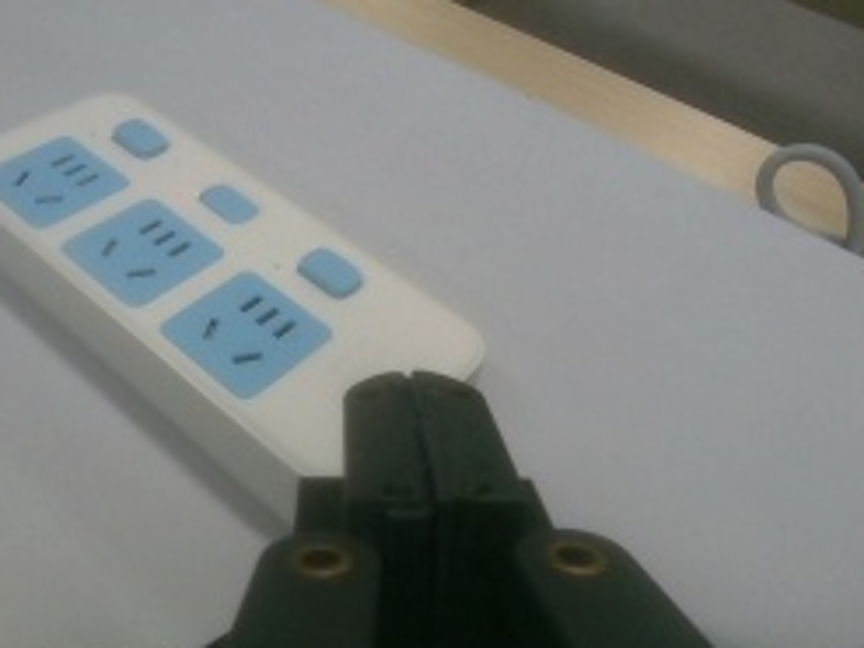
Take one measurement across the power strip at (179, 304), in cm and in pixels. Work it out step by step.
Actual size ≈ 7.3 cm
Edges: (120, 370), (277, 196)
Size in the image = √((277 − 120)² + (370 − 196)²) = 234 px
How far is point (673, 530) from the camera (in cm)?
21.6
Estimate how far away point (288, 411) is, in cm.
18.8
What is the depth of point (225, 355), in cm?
19.6
